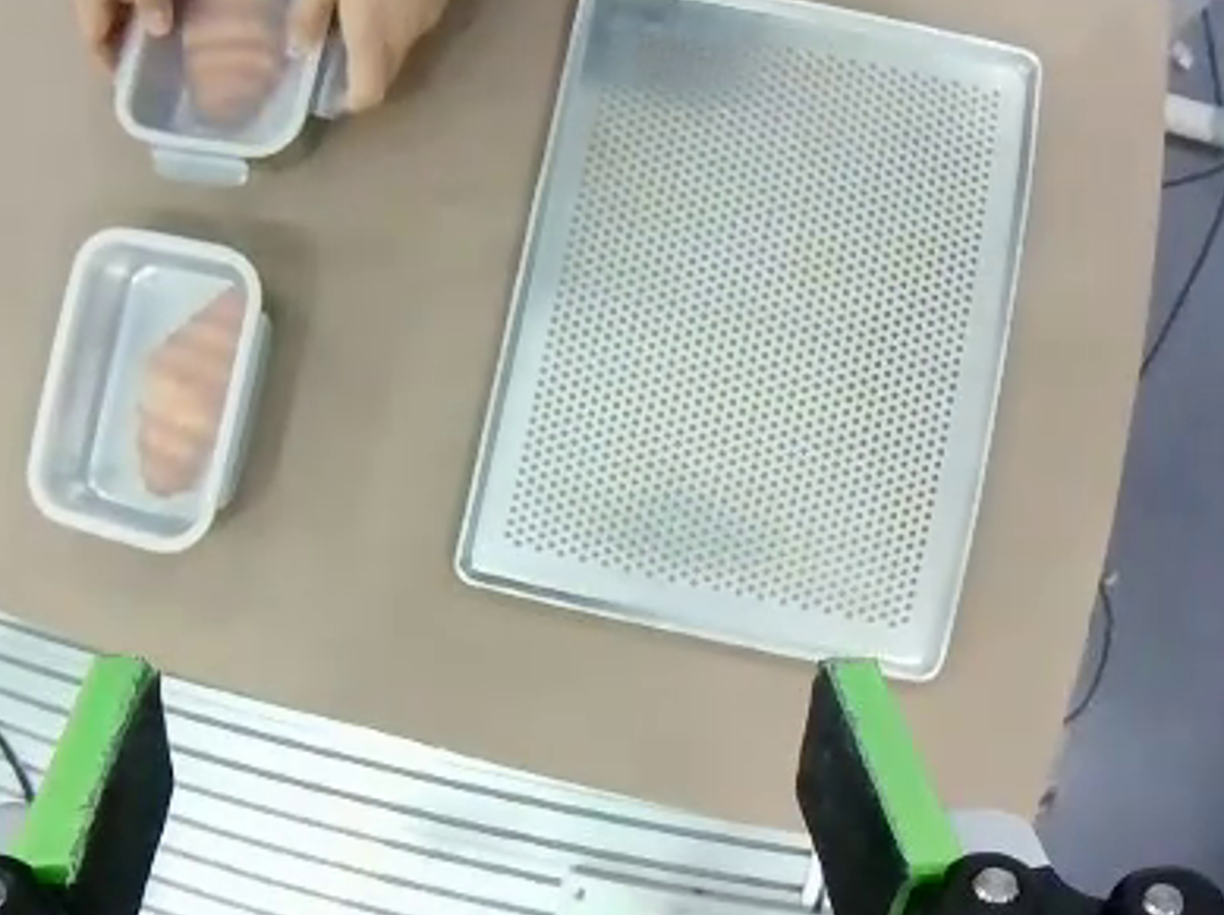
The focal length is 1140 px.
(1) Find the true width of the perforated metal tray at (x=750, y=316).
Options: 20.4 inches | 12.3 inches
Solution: 12.3 inches
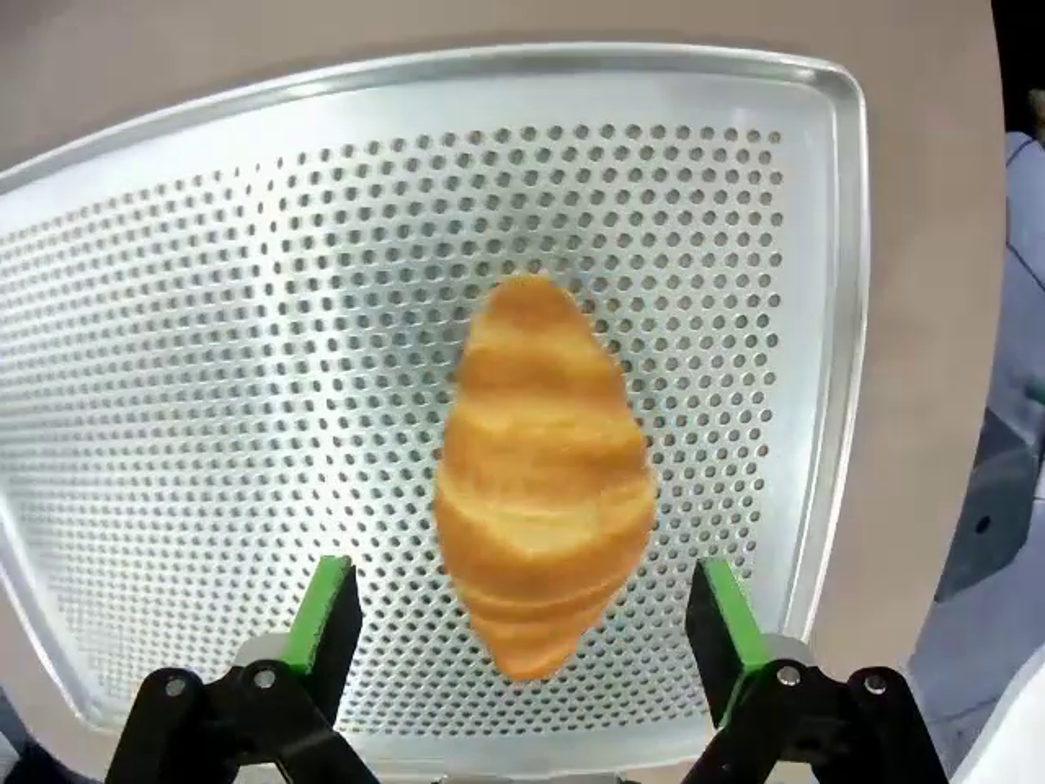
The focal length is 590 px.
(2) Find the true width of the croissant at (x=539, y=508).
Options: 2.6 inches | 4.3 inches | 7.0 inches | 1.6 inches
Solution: 2.6 inches
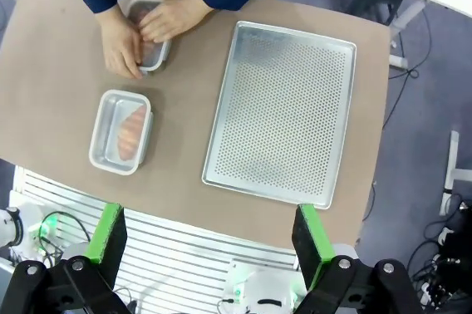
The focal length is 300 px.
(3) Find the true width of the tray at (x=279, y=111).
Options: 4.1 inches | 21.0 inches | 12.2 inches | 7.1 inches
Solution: 12.2 inches
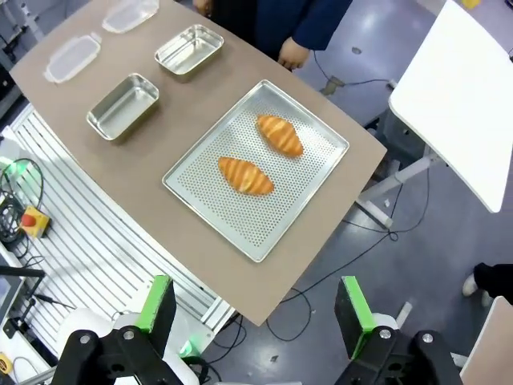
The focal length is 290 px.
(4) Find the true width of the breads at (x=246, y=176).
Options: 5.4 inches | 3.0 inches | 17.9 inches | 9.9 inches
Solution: 3.0 inches
